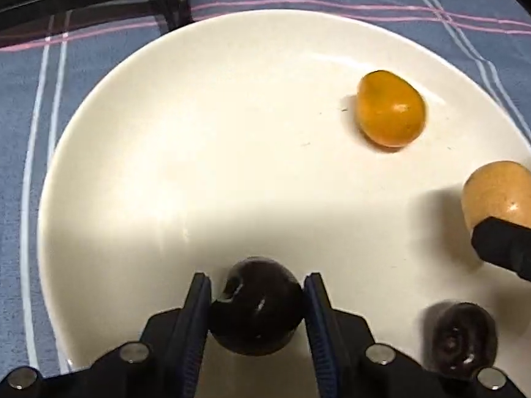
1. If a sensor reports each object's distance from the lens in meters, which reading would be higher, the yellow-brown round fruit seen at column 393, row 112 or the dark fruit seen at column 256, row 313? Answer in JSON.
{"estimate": "the yellow-brown round fruit"}
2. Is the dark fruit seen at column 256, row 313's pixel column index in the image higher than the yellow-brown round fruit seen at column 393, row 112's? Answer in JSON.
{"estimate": "no"}
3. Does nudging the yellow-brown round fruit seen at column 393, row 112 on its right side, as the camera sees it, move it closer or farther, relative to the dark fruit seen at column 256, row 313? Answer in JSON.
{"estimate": "closer"}
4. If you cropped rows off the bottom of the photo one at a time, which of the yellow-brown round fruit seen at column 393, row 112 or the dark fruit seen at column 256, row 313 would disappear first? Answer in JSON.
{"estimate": "the dark fruit"}
